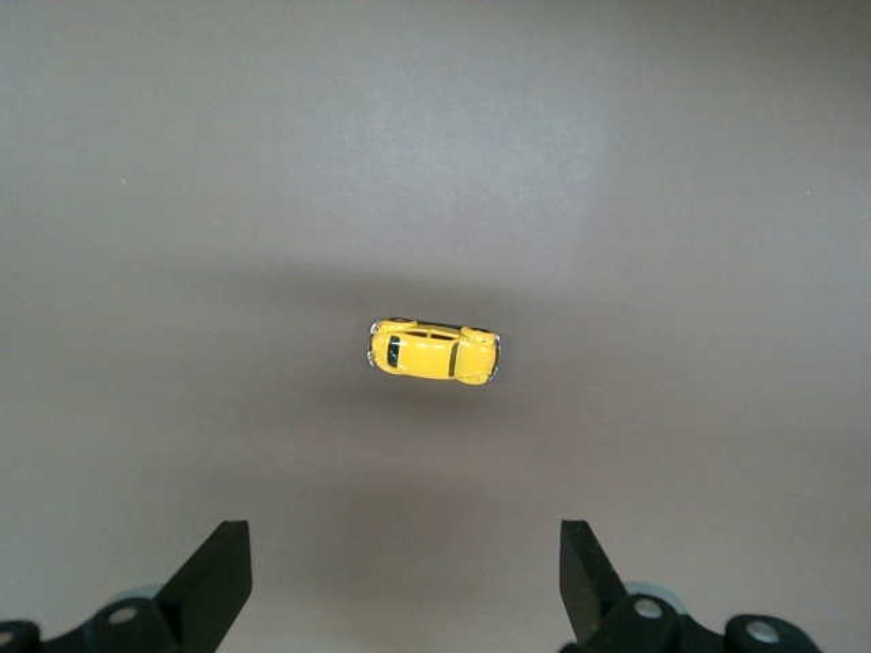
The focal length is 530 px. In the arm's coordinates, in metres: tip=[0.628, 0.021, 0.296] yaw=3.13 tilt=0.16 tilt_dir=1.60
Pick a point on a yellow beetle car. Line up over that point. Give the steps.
Yellow beetle car: at (425, 350)
Going straight down, the gripper lands at: (424, 320)
Gap right in the picture ≈ 0.000 m
Gap up in the picture ≈ -0.017 m
Picture right, in the arm's axes = (cos(yaw), sin(yaw)) = (cos(3.13), sin(3.13)) = (-1.000, 0.012)
Picture up, in the arm's axes = (-sin(yaw), cos(yaw)) = (-0.012, -1.000)
Move = gap right * picture right + gap up * picture up = 0.000 * (-1.000, 0.012) + (-0.017) * (-0.012, -1.000) = (0.000, 0.017) m
New position = tip + move = (0.628, 0.021) + (0.000, 0.017) = (0.628, 0.038) m
Distance to move = sqrt(0.000^2 + 0.017^2) = 0.017 m
Lined up before the move (within 0.02 m)? 0.017 < 0.02, so yes
